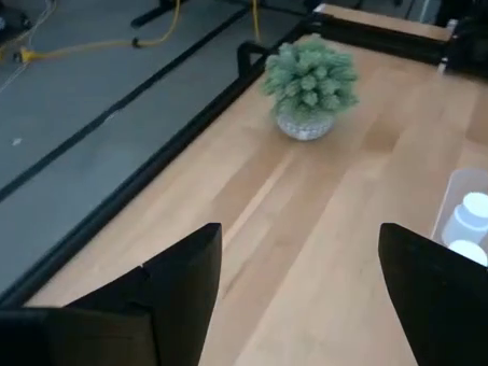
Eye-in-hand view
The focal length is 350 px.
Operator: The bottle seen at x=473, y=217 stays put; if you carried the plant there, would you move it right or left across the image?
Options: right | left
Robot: right
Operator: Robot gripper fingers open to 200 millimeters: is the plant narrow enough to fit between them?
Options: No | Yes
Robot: Yes
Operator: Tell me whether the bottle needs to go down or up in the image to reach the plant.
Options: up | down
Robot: up
